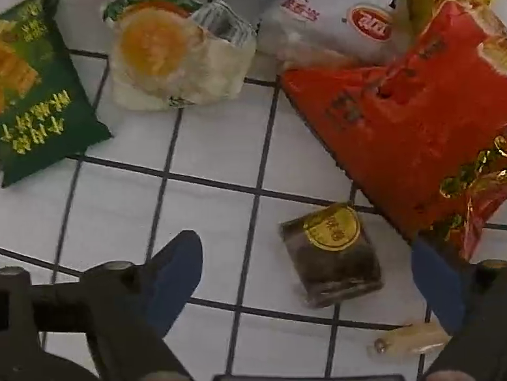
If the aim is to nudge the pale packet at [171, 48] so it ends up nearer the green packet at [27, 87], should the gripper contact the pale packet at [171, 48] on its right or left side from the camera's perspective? right
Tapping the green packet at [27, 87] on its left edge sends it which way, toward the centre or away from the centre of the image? toward the centre
